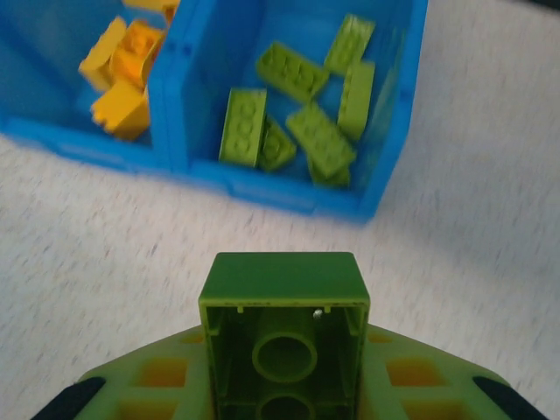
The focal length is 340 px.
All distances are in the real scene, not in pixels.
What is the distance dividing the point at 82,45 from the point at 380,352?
1.249ft

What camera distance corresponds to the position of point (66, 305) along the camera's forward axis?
0.281m

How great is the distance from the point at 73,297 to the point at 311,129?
0.246m

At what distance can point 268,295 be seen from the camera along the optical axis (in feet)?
0.225

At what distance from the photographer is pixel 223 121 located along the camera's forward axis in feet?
1.013

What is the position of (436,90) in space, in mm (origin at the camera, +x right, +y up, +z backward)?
(156, 124, -342)

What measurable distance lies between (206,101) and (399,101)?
139mm

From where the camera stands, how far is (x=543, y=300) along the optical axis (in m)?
0.284

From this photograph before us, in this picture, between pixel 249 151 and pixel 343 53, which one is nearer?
pixel 249 151

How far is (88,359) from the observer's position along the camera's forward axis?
0.270 metres

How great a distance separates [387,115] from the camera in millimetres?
226

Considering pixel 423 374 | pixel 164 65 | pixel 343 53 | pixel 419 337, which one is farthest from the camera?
pixel 343 53

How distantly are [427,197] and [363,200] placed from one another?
0.105 meters

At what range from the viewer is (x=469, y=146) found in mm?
325

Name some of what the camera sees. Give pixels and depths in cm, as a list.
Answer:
- green brick (282, 289): 7.1 cm
- tray (262, 188): 25.2 cm

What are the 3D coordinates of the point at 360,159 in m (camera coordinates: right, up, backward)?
(0.065, 0.044, -0.280)

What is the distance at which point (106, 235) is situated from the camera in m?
0.298

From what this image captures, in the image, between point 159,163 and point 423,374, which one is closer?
point 423,374
